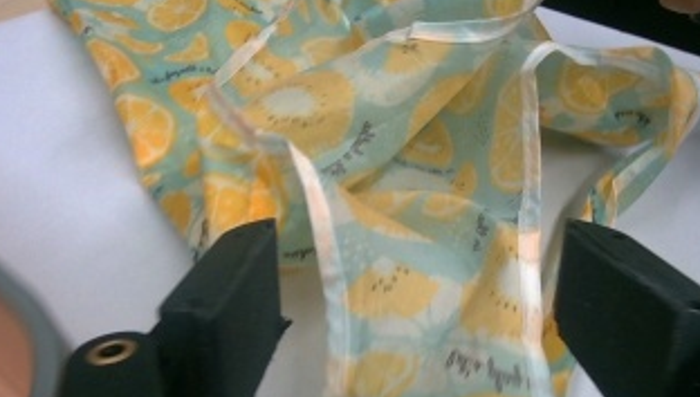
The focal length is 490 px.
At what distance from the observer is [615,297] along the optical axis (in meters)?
0.080

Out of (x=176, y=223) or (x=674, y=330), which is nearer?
(x=674, y=330)

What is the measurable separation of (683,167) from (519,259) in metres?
0.237

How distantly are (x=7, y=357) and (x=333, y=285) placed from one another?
124mm

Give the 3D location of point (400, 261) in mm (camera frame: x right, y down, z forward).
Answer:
(17, 21, 159)

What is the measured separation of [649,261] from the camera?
0.264ft

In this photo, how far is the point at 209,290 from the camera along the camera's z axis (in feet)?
0.246

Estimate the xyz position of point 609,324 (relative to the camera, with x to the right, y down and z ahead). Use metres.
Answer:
(0.045, 0.022, 0.081)

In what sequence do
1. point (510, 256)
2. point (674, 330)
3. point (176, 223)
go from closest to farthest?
1. point (674, 330)
2. point (510, 256)
3. point (176, 223)

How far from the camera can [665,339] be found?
0.068m

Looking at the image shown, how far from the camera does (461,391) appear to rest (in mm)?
132

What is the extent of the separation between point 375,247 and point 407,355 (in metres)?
0.037

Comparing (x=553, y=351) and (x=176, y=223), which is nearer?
(x=553, y=351)

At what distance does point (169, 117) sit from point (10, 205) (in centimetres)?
9.4

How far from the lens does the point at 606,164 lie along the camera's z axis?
1.003 feet

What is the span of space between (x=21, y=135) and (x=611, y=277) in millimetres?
305

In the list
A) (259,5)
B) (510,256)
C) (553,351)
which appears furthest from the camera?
(259,5)

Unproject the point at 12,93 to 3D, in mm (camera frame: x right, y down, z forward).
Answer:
(-203, -63, 305)

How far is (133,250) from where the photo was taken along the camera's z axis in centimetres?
22.8

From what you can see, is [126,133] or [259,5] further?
[259,5]

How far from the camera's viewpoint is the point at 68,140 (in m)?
0.279

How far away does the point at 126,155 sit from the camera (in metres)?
0.274
